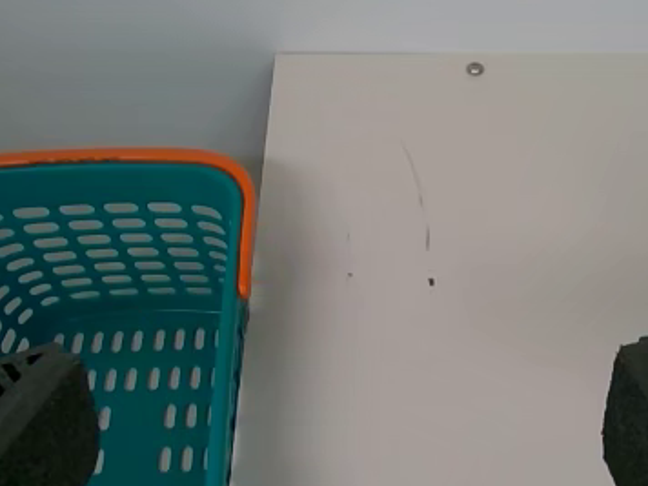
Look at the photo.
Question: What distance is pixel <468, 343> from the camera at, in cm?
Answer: 48.9

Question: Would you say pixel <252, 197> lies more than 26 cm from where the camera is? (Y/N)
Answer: Y

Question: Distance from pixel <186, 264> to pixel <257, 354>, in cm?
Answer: 17.4

